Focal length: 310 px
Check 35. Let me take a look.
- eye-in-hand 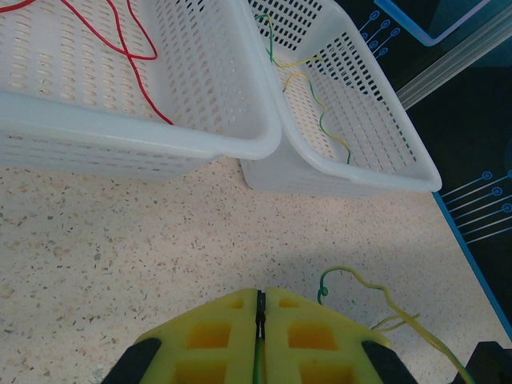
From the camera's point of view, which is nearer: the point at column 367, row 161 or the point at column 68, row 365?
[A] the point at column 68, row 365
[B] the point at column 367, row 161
A
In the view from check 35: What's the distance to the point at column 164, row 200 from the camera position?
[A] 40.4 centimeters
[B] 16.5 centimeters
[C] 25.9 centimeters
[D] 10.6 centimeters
C
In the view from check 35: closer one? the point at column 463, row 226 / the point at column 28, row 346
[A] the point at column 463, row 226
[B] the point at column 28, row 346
B
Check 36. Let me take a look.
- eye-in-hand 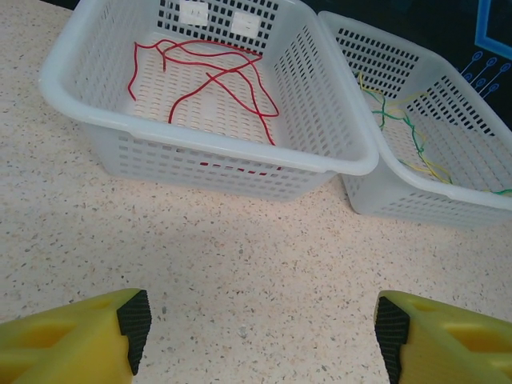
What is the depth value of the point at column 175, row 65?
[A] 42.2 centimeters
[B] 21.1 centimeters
A
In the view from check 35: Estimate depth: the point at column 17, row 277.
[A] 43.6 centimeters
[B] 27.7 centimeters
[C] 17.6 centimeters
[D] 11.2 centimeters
C
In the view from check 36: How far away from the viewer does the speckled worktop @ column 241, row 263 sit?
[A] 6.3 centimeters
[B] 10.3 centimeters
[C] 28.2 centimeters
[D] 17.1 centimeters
C
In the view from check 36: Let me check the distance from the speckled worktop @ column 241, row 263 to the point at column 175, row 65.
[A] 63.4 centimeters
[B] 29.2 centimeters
B
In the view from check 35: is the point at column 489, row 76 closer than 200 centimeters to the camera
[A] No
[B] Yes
B
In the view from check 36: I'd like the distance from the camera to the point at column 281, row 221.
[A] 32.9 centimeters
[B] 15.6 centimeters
A
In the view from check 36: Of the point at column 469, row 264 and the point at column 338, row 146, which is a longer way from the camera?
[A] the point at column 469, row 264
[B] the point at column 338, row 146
A
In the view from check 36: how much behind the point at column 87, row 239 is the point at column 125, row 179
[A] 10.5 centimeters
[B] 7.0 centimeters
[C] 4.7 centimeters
C
